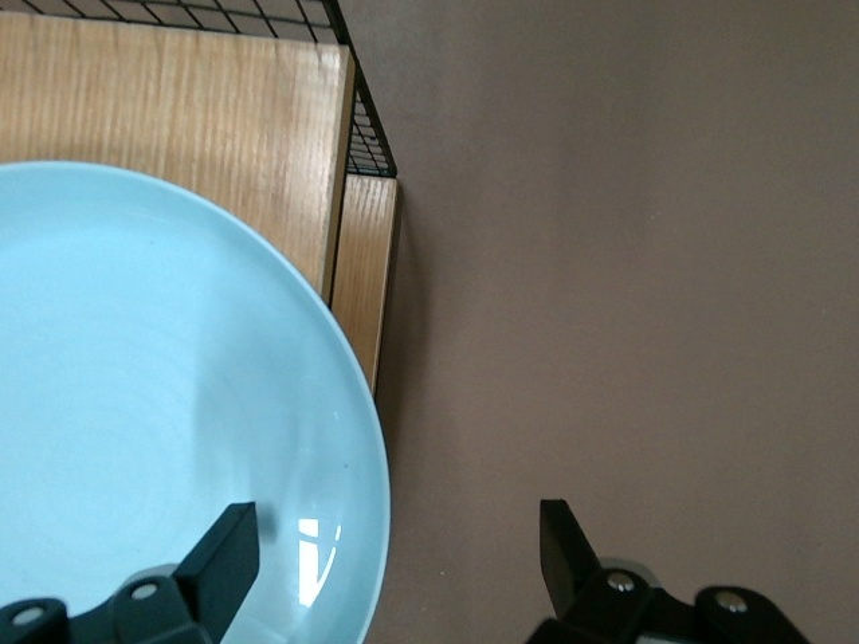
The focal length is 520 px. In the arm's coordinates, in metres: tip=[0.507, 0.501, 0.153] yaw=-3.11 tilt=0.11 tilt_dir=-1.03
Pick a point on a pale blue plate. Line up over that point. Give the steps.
Pale blue plate: pixel (183, 381)
Going straight down, the gripper lands at: (398, 513)
Error right in the image ≈ -0.063 m
Error up in the image ≈ 0.043 m
Image right, in the arm's axes = (cos(yaw), sin(yaw)) = (cos(-3.11), sin(-3.11)) = (-1.000, -0.032)
Image up, in the arm's axes = (-sin(yaw), cos(yaw)) = (0.032, -1.000)
Move = error right · image right + error up · image up = -0.063 · (-1.000, -0.032) + 0.043 · (0.032, -1.000) = (0.064, -0.041) m
Target = tip + move = (0.507, 0.501) + (0.064, -0.041) = (0.571, 0.460) m
Length of the move = √(0.064² + (-0.041)²) = 0.076 m
Lined up before moving (within 0.02 m)? 0.076 ≥ 0.02, so no
